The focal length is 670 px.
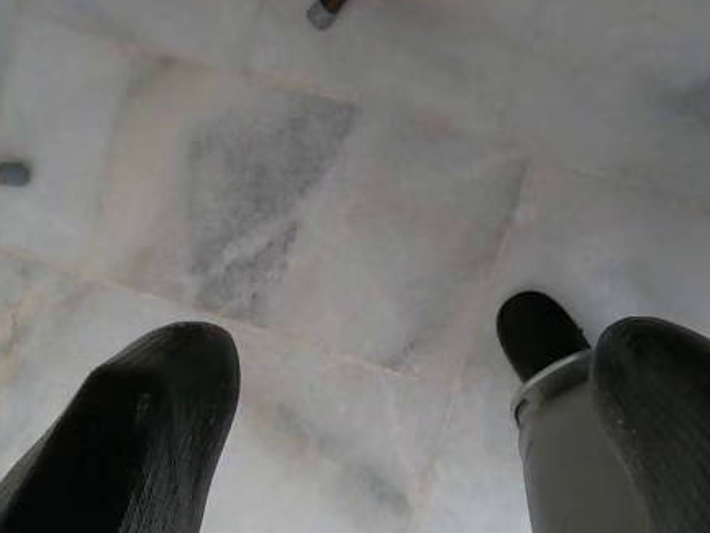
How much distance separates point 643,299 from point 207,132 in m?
0.462

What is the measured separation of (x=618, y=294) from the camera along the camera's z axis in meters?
0.617

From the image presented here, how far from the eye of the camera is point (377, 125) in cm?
67.0

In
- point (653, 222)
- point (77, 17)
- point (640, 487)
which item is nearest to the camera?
point (640, 487)

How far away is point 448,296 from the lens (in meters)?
0.644

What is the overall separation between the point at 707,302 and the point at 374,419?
1.081 ft

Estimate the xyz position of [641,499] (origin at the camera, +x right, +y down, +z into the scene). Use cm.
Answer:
(3.8, 3.1, 8.7)

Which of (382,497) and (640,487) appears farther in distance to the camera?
(382,497)

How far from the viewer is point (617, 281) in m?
0.619

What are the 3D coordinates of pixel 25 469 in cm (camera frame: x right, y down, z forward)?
(-3.1, 1.9, 6.2)

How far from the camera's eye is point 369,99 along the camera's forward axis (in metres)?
0.674

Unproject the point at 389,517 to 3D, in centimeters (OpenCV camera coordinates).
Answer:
(3.4, 24.6, 64.2)

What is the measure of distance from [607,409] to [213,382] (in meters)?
0.057

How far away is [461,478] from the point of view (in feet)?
2.069

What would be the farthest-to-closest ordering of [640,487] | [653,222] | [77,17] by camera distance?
[77,17]
[653,222]
[640,487]

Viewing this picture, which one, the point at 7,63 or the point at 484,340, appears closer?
the point at 484,340

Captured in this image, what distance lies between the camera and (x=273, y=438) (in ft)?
2.185

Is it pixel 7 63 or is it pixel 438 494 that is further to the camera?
pixel 7 63

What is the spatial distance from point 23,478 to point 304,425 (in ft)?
2.022

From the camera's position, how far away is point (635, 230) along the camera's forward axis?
0.620 meters

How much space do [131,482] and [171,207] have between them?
2.194 feet

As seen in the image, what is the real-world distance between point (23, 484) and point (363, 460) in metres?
0.614

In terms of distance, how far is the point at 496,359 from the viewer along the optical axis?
632mm
